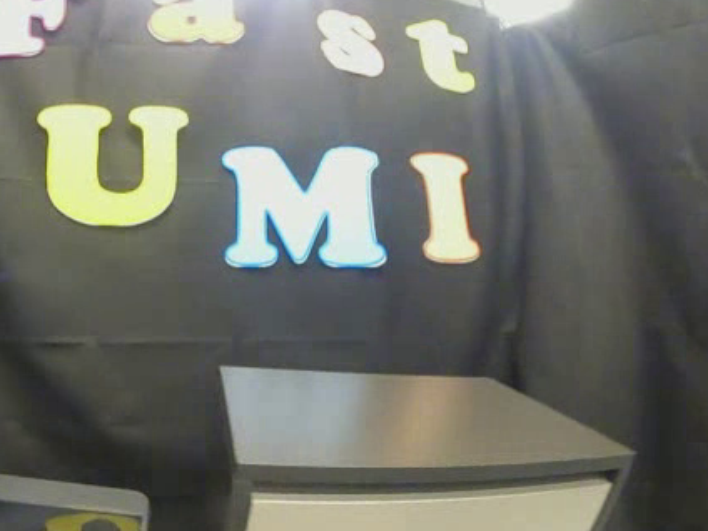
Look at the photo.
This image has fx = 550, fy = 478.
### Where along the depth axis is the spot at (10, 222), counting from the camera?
roughly 0.942 m

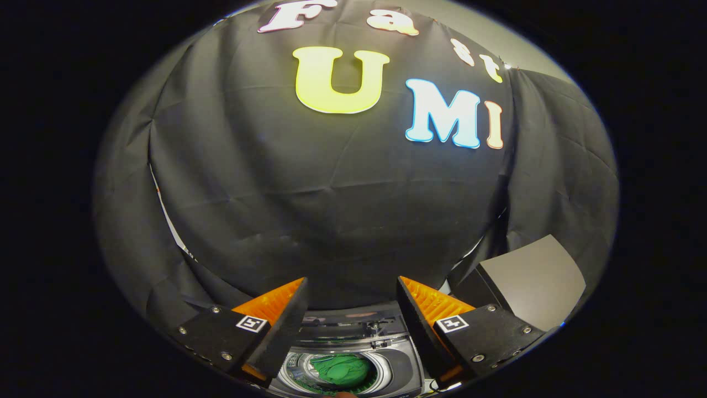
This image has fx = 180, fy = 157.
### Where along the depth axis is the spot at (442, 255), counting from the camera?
roughly 0.914 m

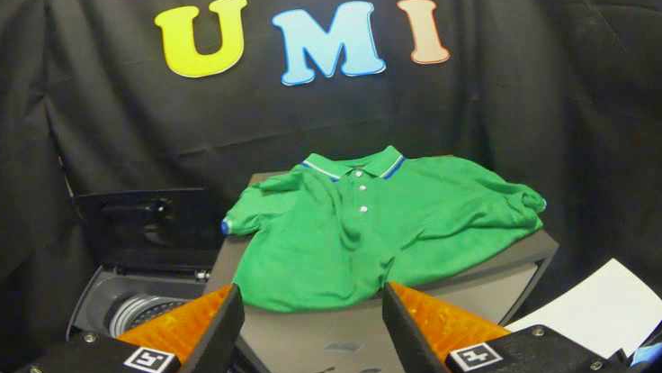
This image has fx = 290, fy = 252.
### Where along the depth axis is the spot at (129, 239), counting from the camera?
roughly 0.523 m

